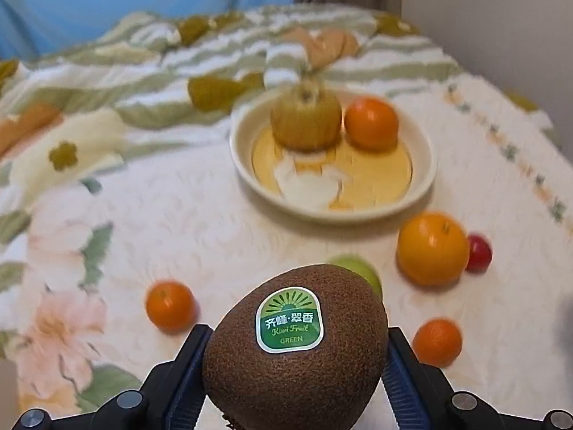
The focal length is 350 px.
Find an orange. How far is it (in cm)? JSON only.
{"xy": [371, 122], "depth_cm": 32.9}
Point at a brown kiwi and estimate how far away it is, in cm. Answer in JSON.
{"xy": [300, 396], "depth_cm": 8.3}
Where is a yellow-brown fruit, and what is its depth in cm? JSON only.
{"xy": [306, 120], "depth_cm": 31.6}
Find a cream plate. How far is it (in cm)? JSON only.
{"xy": [420, 178], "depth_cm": 31.4}
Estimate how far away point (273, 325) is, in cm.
9.2
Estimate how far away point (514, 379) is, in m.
0.23
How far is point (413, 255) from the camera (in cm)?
25.2
